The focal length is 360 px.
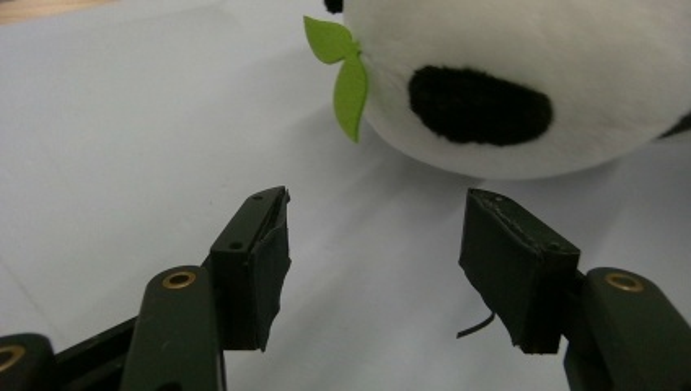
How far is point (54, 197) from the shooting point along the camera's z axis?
158 mm

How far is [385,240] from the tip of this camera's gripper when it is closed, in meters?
0.056

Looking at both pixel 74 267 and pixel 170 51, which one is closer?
pixel 74 267

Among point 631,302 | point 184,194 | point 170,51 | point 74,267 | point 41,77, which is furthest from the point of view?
point 170,51

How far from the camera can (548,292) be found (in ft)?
0.217

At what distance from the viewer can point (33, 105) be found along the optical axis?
190 millimetres

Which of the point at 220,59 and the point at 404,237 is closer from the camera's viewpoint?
the point at 404,237

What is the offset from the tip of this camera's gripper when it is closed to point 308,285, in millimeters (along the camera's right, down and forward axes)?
(-25, 30, 35)

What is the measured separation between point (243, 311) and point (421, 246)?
0.367 feet

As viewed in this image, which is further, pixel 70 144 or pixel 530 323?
pixel 70 144

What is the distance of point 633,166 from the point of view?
224mm

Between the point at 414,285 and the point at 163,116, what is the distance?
16.2 cm

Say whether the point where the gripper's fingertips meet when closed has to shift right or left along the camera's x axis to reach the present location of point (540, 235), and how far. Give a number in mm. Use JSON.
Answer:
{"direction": "right", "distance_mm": 29}

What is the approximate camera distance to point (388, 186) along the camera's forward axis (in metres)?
0.187

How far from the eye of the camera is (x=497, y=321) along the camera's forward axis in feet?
0.493

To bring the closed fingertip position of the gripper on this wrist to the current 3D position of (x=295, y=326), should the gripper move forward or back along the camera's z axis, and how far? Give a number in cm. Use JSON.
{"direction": "forward", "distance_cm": 2.5}

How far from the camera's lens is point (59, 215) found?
0.153m

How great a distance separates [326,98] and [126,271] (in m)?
0.145

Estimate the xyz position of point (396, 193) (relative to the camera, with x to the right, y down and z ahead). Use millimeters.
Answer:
(27, -1, 185)

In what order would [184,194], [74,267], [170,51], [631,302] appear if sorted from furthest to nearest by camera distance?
1. [170,51]
2. [184,194]
3. [74,267]
4. [631,302]

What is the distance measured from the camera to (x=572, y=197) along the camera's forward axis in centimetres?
20.1

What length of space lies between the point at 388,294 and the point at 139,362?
11.5 cm

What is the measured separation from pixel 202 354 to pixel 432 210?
0.147 m

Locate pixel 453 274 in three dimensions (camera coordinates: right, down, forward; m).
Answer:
(0.049, 0.036, 0.161)

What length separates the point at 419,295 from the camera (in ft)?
0.502

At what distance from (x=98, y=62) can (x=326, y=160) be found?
159mm

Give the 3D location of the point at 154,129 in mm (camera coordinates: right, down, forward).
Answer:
(-103, -36, 190)
